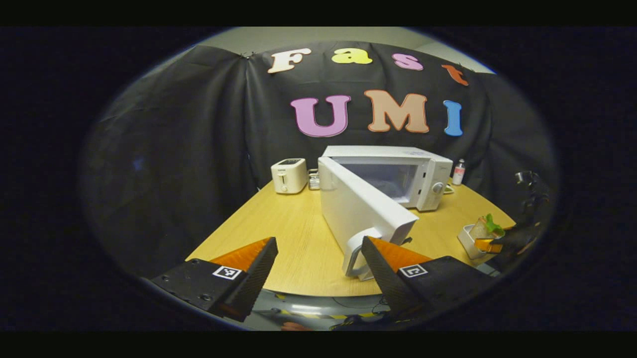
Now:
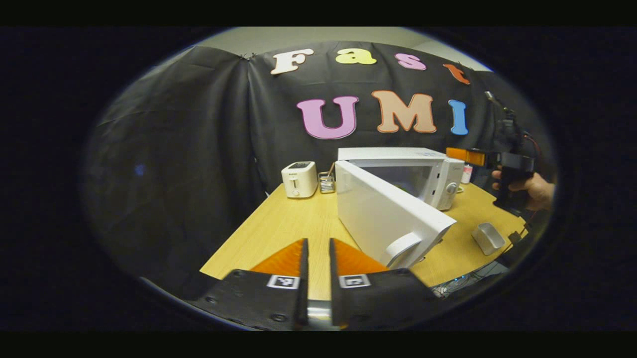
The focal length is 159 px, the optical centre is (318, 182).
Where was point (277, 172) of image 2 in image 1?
[268, 168]
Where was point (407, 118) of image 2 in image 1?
[399, 118]
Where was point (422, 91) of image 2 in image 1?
[417, 91]
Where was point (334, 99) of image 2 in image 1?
[327, 98]
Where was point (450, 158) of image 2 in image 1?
[440, 158]
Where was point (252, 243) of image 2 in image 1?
[236, 234]
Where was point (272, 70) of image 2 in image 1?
[270, 69]
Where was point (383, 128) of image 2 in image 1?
[374, 126]
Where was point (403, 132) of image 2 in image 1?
[394, 131]
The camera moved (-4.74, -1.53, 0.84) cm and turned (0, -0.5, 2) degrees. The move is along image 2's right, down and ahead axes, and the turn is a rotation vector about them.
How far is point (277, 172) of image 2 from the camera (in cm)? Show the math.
Match in image 1: (268, 168)
Lens distortion: small
With the camera's turn undone = (268, 168) rotated by (0, 0.5, -2) degrees = (269, 170)
Parallax in x = 269 - 277 = -8 px, too small to triangulate
Depth ≈ 94.9 cm
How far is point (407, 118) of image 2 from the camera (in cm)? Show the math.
Match in image 1: (399, 118)
Lens distortion: too large to triangulate
Depth ≈ 69.6 cm
